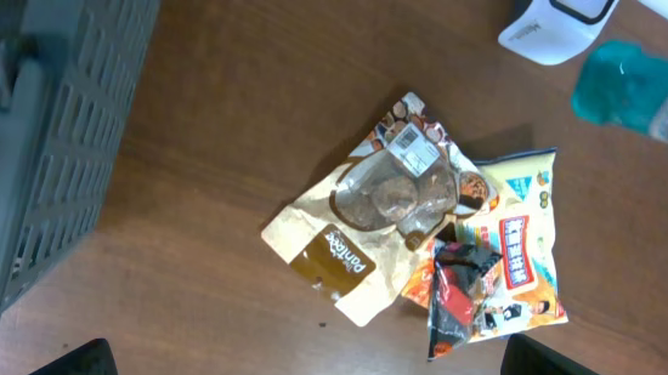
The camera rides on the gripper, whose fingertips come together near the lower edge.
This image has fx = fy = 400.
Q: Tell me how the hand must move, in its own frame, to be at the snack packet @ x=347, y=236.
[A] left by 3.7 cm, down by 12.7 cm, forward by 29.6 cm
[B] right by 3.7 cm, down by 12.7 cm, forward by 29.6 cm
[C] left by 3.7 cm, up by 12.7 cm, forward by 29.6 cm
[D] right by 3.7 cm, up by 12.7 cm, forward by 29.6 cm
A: B
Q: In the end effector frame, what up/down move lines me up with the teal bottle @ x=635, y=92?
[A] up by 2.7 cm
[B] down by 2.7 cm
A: A
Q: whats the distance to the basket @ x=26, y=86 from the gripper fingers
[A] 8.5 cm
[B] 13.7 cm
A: B
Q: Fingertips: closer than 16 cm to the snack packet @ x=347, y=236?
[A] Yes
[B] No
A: B
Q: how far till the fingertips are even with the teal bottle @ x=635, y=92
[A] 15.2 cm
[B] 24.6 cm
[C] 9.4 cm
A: B
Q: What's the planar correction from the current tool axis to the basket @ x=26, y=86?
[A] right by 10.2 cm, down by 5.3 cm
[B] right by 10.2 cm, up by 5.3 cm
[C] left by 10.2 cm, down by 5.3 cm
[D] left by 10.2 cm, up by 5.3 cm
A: D
